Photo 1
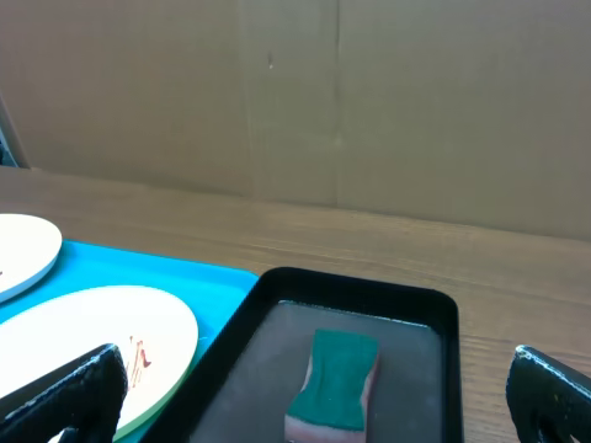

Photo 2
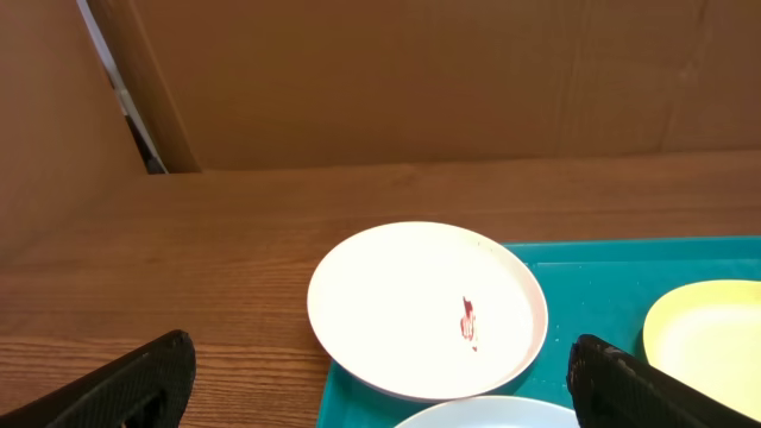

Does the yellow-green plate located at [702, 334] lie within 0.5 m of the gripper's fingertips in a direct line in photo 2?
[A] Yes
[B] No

[A] Yes

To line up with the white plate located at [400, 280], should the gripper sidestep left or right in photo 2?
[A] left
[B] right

[B] right

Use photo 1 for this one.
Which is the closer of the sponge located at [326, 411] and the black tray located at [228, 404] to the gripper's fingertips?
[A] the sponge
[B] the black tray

[A] the sponge

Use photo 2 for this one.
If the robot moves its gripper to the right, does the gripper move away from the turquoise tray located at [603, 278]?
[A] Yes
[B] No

[B] No

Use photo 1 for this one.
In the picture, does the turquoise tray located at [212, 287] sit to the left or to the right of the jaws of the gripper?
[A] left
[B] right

[A] left

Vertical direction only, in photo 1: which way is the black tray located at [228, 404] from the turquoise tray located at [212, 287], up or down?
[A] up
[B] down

[B] down

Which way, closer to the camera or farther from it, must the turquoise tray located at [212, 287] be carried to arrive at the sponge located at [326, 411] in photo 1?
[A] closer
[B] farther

[A] closer

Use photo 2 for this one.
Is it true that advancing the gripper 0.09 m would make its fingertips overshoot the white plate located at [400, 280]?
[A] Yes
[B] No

[B] No

